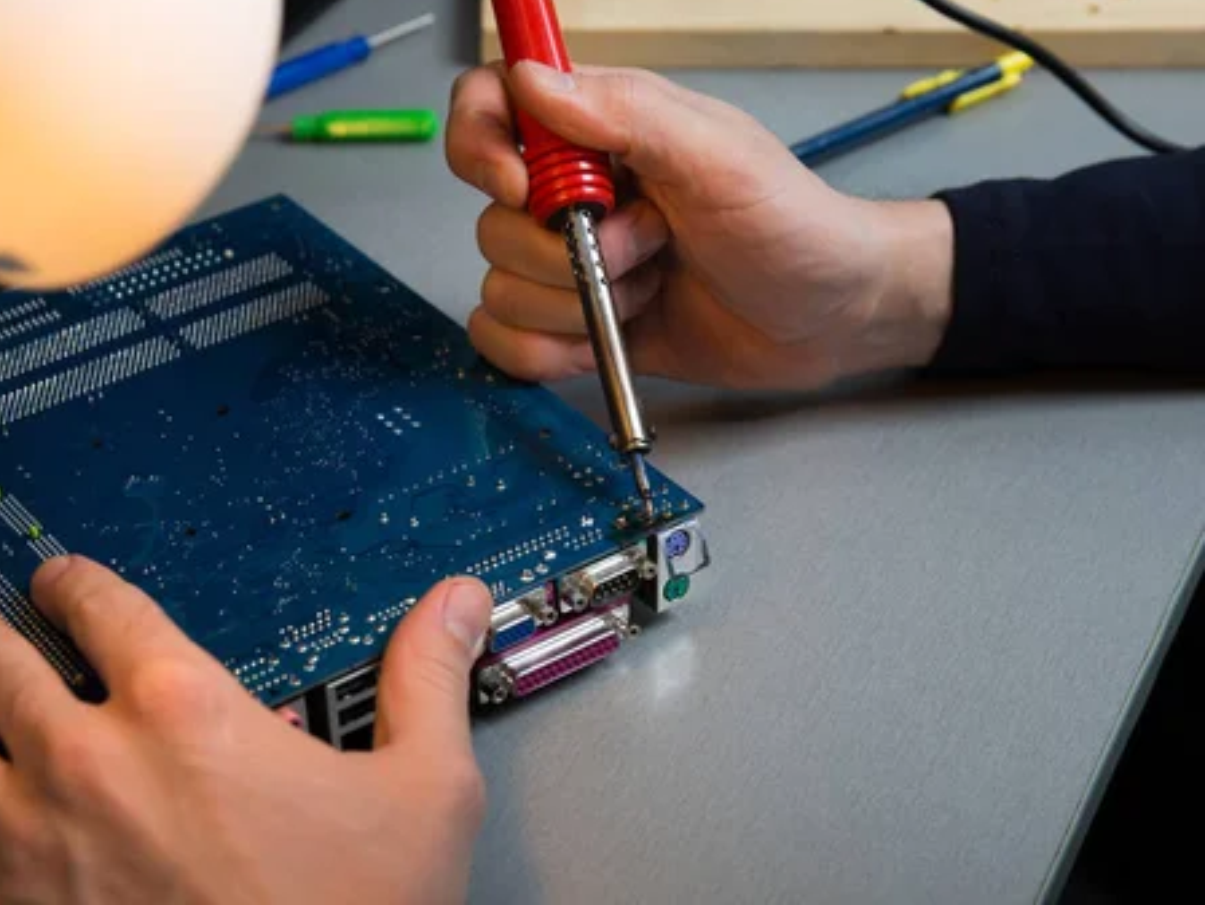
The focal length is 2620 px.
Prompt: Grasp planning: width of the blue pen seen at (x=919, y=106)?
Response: My estimate is 0.013 metres.

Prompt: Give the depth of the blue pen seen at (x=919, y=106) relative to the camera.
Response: 0.959 metres, roughly.

